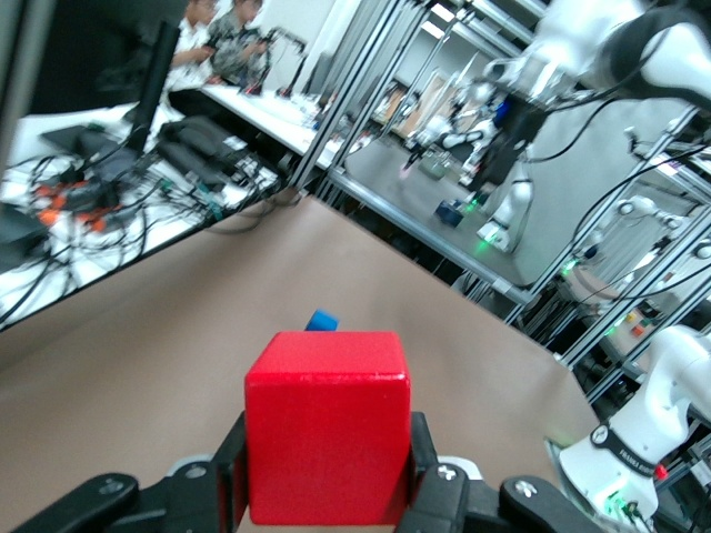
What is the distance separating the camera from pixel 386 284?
4.146 feet

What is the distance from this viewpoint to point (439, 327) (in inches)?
48.21

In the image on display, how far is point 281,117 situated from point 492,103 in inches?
84.80

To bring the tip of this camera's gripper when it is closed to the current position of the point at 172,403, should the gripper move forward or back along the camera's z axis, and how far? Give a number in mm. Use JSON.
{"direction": "forward", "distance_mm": 387}

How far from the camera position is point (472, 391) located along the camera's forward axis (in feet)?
3.346

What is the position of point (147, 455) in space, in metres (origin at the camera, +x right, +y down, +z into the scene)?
(-0.238, 0.207, 0.479)

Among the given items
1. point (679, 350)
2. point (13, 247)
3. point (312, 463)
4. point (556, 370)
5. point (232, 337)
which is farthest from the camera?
point (556, 370)

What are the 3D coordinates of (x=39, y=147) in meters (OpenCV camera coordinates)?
(-0.645, -0.251, 0.861)

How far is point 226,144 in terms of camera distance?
1.306 m

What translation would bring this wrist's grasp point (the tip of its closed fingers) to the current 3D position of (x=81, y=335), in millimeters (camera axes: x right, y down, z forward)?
(-354, 22, 396)

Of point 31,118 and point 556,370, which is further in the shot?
point 556,370

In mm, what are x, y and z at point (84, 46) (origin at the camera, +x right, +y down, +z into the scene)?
(-485, -399, 755)

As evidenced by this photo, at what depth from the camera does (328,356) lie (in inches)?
5.47

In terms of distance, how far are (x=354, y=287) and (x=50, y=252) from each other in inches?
26.51

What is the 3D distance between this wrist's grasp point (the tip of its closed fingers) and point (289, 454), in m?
0.039

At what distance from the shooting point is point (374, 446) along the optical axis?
0.128 metres

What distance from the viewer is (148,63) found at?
3.181 ft

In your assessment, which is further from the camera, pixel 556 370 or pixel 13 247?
pixel 556 370

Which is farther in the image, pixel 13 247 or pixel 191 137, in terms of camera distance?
pixel 191 137

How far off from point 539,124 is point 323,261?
2.229 ft

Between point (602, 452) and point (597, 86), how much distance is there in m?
0.735

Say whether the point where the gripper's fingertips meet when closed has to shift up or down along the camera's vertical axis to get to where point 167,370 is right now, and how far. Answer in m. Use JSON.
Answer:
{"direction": "down", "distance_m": 0.074}

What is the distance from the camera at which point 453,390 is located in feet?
3.198

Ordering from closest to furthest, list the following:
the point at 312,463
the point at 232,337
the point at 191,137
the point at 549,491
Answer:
the point at 549,491 < the point at 312,463 < the point at 232,337 < the point at 191,137

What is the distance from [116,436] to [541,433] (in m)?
0.930

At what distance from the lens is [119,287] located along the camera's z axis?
2.194 ft

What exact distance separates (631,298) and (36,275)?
5.503 feet
